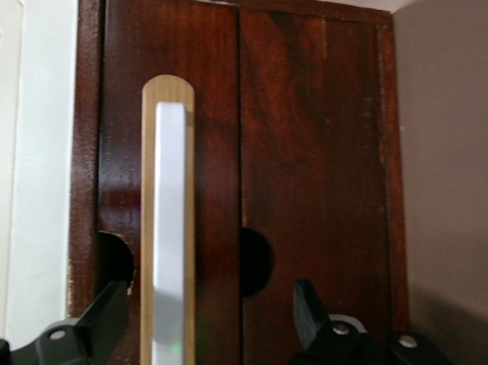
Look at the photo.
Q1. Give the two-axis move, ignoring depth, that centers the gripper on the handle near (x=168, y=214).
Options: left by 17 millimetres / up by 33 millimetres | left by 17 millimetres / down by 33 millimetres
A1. left by 17 millimetres / up by 33 millimetres

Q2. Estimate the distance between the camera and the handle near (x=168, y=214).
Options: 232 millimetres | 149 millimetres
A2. 149 millimetres

